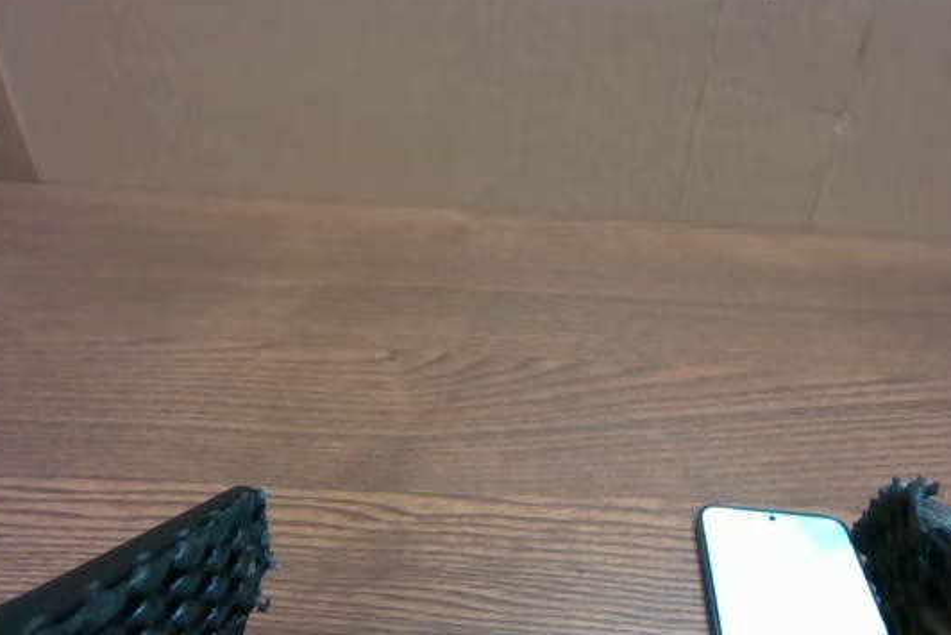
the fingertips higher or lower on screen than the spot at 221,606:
higher
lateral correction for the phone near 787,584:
right 110 millimeters
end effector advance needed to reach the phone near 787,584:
112 millimeters
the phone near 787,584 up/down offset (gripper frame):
down 154 millimeters
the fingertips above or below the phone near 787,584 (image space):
above
